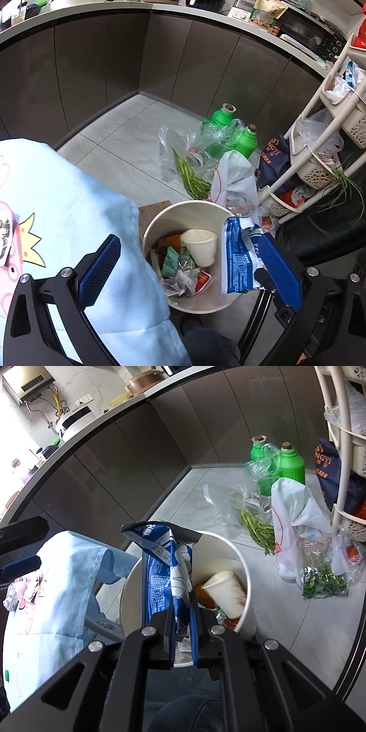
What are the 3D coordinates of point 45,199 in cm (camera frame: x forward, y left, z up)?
(15.4, 16.0, -1.8)

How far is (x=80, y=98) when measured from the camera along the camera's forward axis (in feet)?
2.58

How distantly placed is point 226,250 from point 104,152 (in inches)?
35.53

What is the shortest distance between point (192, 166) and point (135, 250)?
0.76m

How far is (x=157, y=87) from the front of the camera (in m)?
1.18

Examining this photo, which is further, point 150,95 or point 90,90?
point 150,95

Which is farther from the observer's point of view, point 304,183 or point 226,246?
point 304,183

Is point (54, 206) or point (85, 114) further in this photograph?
point (85, 114)

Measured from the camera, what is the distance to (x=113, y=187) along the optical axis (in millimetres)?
809

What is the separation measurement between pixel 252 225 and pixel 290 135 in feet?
2.33

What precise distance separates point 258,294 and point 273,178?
57.6 centimetres

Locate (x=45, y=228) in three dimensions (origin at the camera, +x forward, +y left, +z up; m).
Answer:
(0.138, 0.149, -0.047)

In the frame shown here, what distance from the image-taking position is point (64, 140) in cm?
84.6

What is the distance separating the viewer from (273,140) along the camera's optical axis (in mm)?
737

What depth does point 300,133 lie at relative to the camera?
59.7 centimetres

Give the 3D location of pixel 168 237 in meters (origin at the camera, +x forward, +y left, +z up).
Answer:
(0.407, 0.036, -0.131)

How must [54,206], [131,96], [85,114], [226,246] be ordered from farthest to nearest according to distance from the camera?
[131,96], [85,114], [226,246], [54,206]

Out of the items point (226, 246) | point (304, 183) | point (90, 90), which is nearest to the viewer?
point (226, 246)

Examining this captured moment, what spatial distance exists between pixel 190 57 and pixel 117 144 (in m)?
0.71

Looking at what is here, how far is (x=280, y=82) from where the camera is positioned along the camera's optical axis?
29.22 inches

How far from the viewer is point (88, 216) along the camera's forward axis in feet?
0.52

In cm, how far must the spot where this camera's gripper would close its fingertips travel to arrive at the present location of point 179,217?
21.9

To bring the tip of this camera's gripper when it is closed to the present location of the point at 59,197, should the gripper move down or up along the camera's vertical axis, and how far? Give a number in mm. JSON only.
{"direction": "up", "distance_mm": 25}

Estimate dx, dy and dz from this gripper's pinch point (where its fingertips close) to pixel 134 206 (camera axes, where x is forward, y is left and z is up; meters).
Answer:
(0.088, 0.068, 0.010)

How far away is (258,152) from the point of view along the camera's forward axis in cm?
116.6

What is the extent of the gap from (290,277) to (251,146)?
2.467ft

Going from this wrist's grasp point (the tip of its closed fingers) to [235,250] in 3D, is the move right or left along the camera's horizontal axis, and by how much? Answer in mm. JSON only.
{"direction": "right", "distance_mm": 59}
